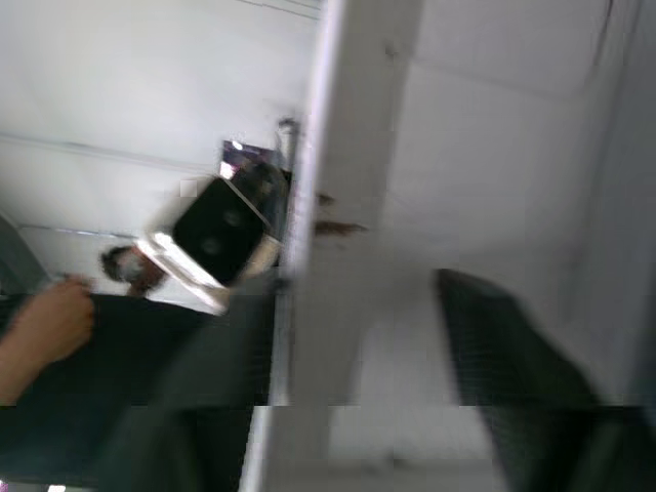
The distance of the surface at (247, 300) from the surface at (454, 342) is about 4.9 centimetres.
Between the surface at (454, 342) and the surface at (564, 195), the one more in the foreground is the surface at (454, 342).
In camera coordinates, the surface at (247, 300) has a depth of 8.3 centimetres.
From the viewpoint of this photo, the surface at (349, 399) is 10.4 centimetres away.
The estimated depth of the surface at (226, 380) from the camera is 6.6 centimetres.
